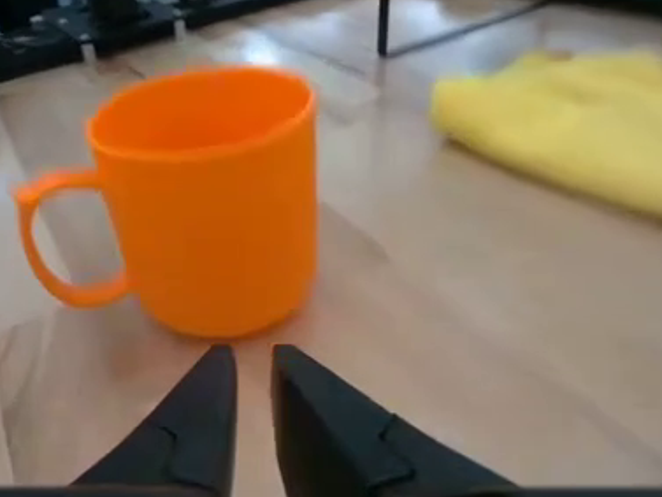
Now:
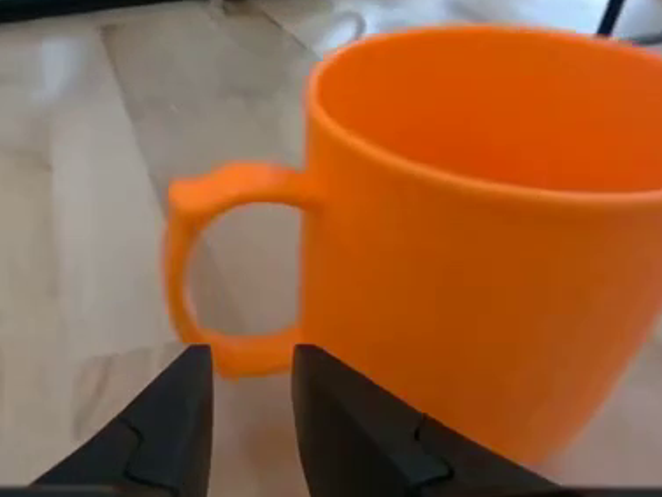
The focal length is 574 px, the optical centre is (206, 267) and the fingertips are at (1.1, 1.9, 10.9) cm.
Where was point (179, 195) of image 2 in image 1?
[21, 195]
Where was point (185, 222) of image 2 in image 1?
[25, 209]
